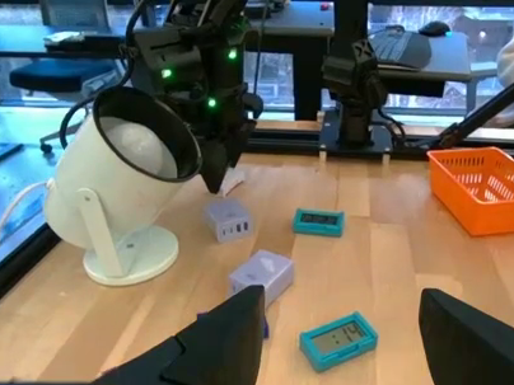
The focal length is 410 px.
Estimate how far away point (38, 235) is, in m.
0.49
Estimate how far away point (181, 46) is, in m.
0.44
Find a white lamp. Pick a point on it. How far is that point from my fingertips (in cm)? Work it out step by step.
Where the fingertips would meet: at (341, 304), depth: about 11.0 cm
White lamp: at (130, 159), depth: about 38.4 cm
Ahead = object depth - fingertip depth = 38.4 - 11.0 = 27.4 cm
Right of the fingertips: about -17.1 cm
Down from the fingertips: about -8.8 cm
Distance = sqrt(ahead^2 + right^2 + down^2) = sqrt(27.4^2 + (-17.1)^2 + (-8.8)^2) = 33.5 cm
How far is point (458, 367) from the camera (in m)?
0.08
